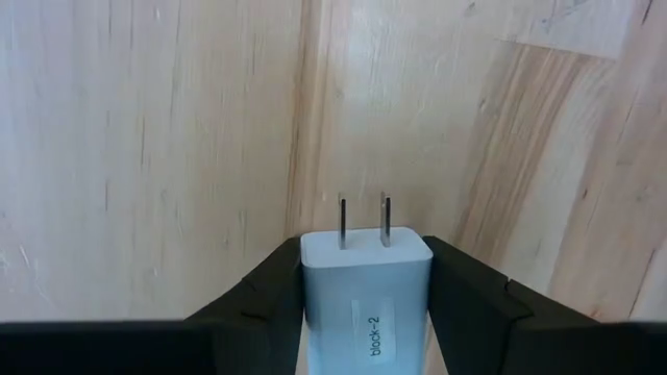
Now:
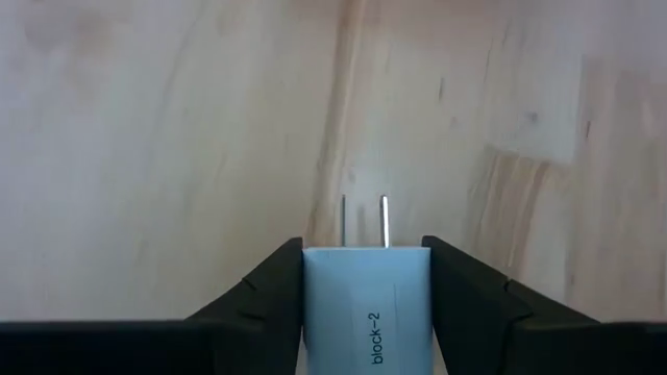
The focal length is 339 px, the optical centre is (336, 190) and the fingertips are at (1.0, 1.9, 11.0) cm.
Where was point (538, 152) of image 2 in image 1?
[576, 44]
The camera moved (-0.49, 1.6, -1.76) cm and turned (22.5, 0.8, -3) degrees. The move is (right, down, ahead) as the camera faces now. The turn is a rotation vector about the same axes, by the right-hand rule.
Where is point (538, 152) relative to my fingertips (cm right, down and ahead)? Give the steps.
Same point in image 1: (576, 44)
Lens distortion: small
Without the rotation = (576, 44) rotated by (-22.5, -0.8, 3) degrees = (555, 197)
Parallax in y = 197 − 152 = 45 px
Pixels from centre = 197 − 190 = 7 px
Depth = (focal length × move down − pixels from centre × move ahead) / parallax = (339 × 1.6 − 7 × (-1.76)) / 45 = (542.4 − (-12.32)) / 45 = 554.72 / 45 = 12.3 cm
Right of the camera = (x − centre x) × depth / focal length = (538 − 336) × 12.3 / 339 = 7.3 cm
Down from the camera = (y − centre y) × depth / focal length = (152 − 190) × 12.3 / 339 = -1.4 cm
Offset = (right, down, depth) − fingertips = (7.3, -1.4, 12.3) − (1.0, 1.9, 11.0) = (6.3, -3.3, 1.3) cm
Is that point where the fingertips would close? no
